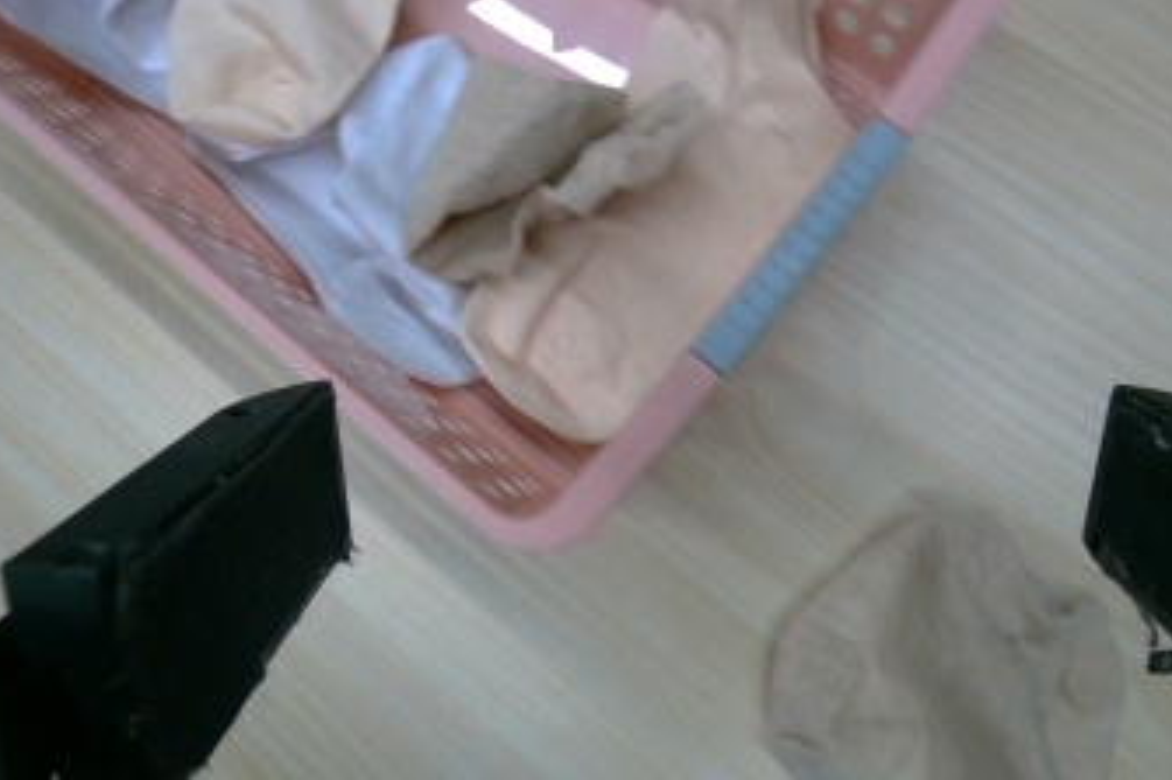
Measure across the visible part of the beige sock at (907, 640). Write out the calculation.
Real size: about 10.9 cm
Endpoints: (778, 640), (1110, 640)
Size in the image = 1110 - 778 = 332 px
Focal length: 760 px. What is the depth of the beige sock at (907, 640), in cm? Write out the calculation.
Distance from the camera = focal length * real size / size in the image = 760 * 10.9 / 332 = 25.0 cm
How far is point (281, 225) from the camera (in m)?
0.283
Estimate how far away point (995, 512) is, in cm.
25.9
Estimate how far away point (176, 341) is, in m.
0.288
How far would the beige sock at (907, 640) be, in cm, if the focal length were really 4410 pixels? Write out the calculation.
Distance from the camera = focal length * real size / size in the image = 4410 * 10.9 / 332 = 144.8 cm
